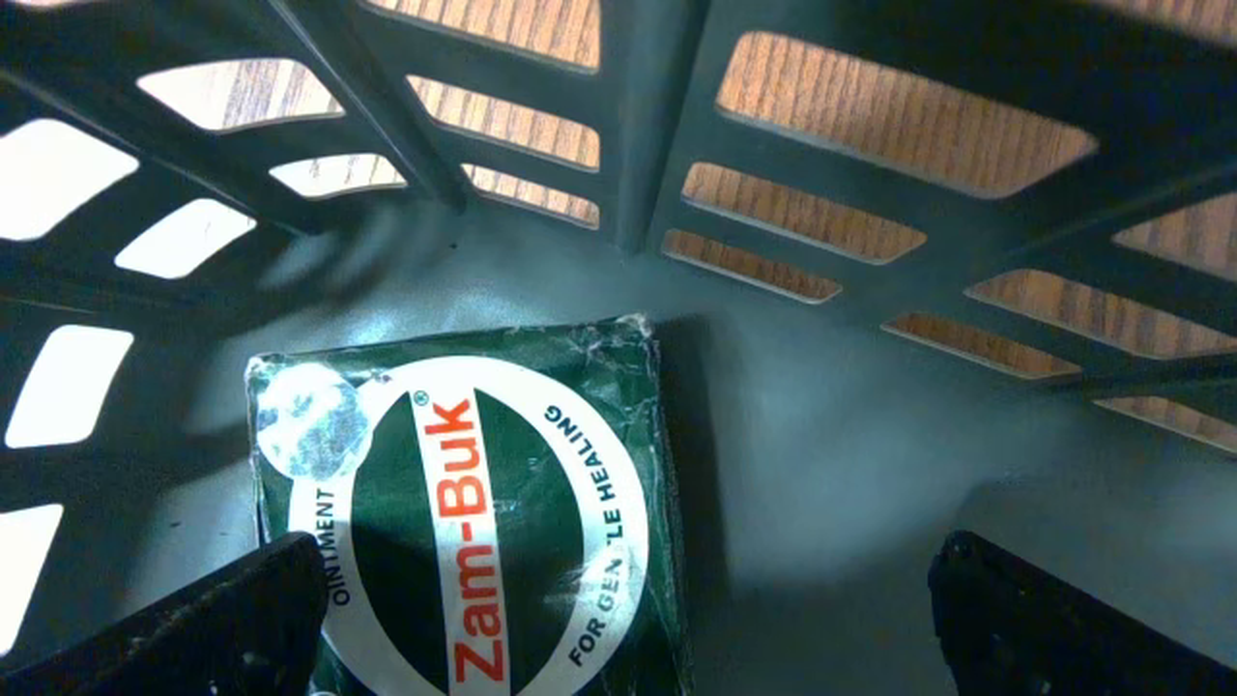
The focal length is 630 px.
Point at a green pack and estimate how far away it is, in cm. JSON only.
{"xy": [466, 445], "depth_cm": 9.6}
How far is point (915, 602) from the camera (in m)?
0.109
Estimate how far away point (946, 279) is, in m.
0.081
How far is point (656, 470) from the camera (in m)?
0.096
